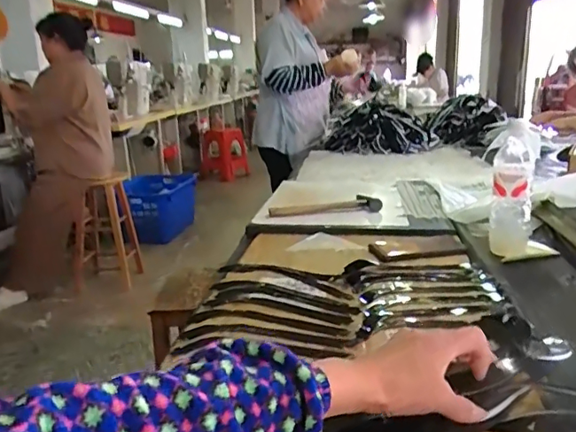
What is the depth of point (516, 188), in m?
0.855
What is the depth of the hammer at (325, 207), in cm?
115.8
